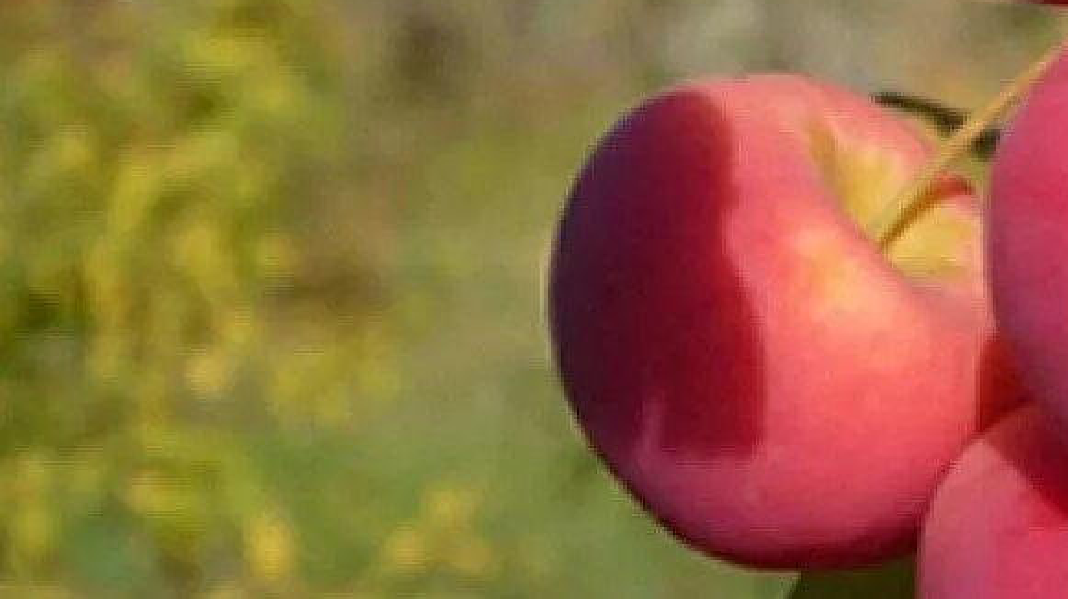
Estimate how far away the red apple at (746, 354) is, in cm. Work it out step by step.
Endpoints: (774, 76), (774, 570)
Real span ≈ 3.9 cm
Span in the image = 570 - 76 = 494 px
Focal length ≈ 6340 px
Depth = focal length × real span / span in the image = 6340 × 3.9 / 494 = 50.1 cm
